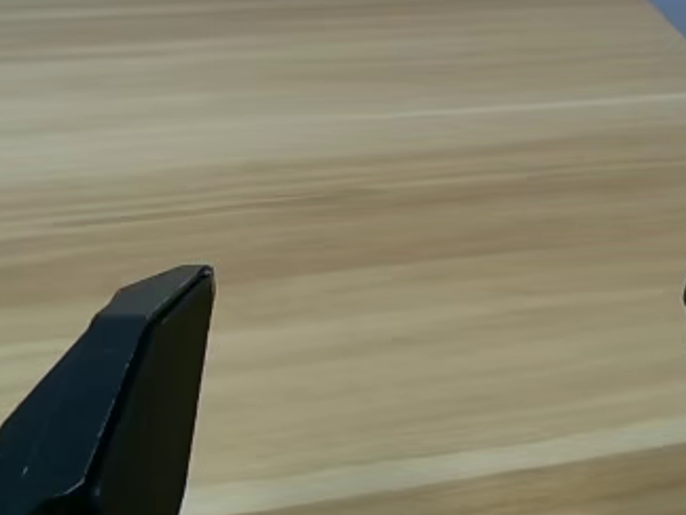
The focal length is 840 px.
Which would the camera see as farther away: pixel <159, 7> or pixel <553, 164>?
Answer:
pixel <159, 7>
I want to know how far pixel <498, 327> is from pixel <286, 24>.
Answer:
approx. 0.199 m
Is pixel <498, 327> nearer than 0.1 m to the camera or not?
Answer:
no
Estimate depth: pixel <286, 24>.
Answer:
approx. 0.376 m
